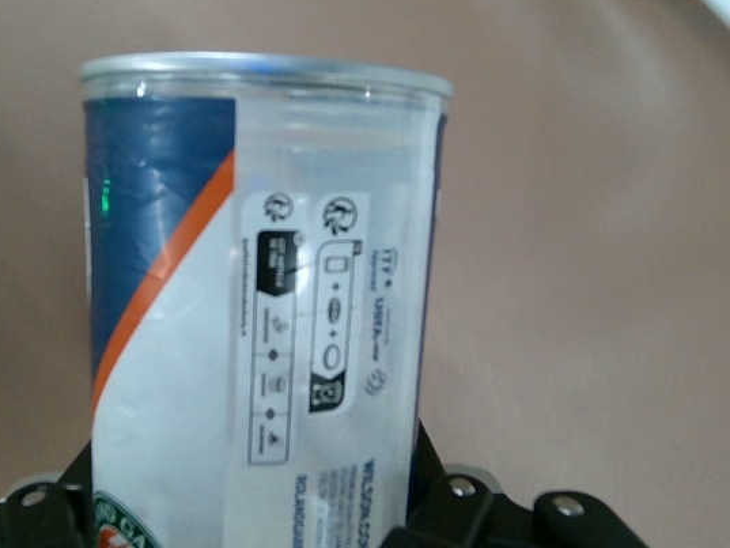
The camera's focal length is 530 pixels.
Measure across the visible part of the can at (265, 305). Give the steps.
True span ~ 6.2 cm
Opposite edges: (90, 305), (423, 305)
Apparent span = 423 - 90 = 333 px
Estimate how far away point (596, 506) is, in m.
0.101
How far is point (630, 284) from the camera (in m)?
0.349
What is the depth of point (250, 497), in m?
0.091
